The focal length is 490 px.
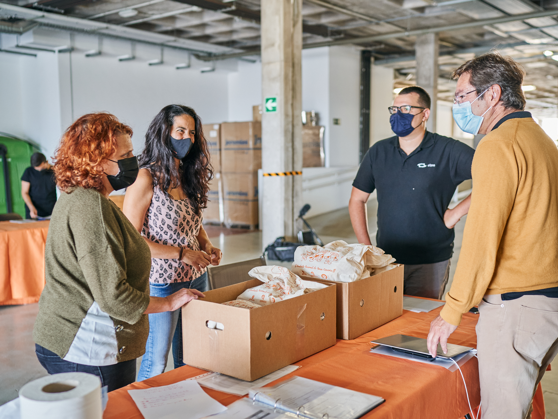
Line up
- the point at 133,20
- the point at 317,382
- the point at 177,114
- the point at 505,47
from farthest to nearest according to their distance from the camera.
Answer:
the point at 505,47, the point at 133,20, the point at 177,114, the point at 317,382

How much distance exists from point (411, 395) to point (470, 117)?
0.88 metres

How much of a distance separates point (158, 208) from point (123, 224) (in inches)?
23.8

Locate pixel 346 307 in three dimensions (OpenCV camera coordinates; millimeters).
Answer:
(224, 326, 1616)

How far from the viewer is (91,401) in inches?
32.2

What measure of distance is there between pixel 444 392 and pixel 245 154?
24.7ft

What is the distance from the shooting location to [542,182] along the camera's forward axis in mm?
1322

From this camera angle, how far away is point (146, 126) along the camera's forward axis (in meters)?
9.81

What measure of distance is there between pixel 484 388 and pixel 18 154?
8.94 metres

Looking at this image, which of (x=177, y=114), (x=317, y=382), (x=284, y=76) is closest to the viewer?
(x=317, y=382)

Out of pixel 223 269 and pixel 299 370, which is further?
pixel 223 269

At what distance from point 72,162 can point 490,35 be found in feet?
33.4

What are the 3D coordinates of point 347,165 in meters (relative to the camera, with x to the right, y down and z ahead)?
(1.50, -0.98, 10.67)

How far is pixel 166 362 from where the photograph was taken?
1.96 m

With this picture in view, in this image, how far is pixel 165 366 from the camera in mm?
1966

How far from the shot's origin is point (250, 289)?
159 centimetres

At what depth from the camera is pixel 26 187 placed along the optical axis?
5.79 metres

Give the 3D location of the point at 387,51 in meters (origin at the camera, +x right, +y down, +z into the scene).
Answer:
(2.47, -3.59, 11.01)

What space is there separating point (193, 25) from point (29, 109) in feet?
10.8

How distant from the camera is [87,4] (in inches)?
293

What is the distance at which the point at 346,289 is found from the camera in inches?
63.2

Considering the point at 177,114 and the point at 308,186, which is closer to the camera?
the point at 177,114

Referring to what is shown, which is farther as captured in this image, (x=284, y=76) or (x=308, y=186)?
(x=308, y=186)
